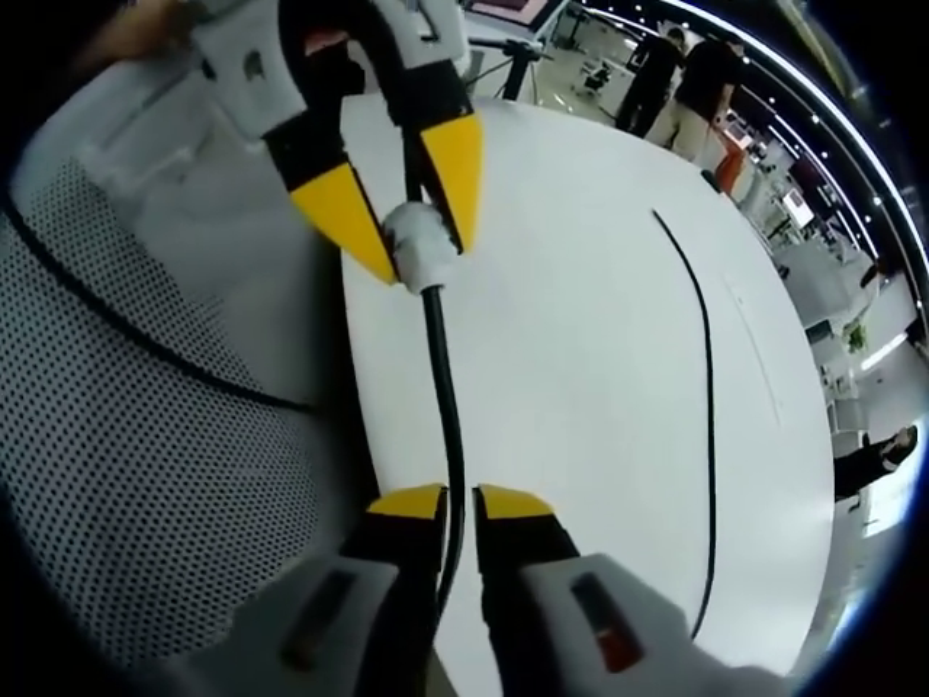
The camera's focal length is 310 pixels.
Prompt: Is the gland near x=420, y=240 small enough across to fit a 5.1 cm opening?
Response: yes

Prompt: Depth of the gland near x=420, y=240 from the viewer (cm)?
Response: 10.0 cm.

